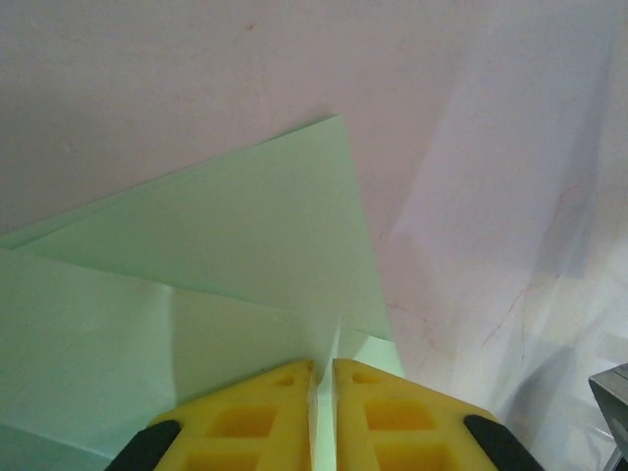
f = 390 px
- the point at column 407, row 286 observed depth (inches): 4.5
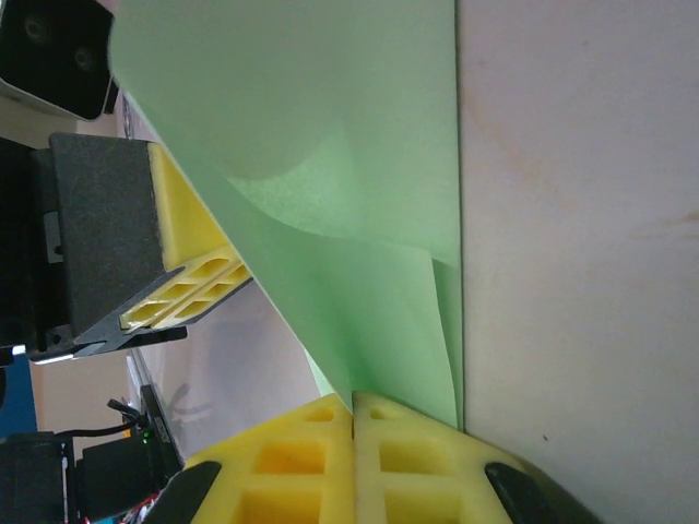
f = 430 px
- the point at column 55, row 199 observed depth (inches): 4.8
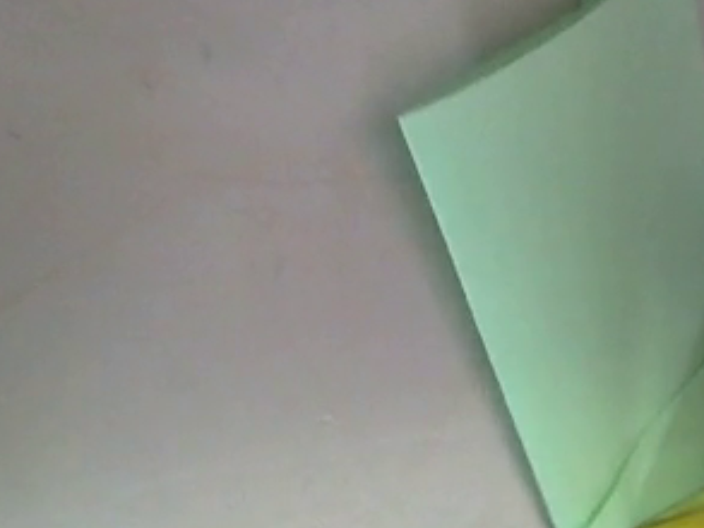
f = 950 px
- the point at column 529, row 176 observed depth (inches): 7.7
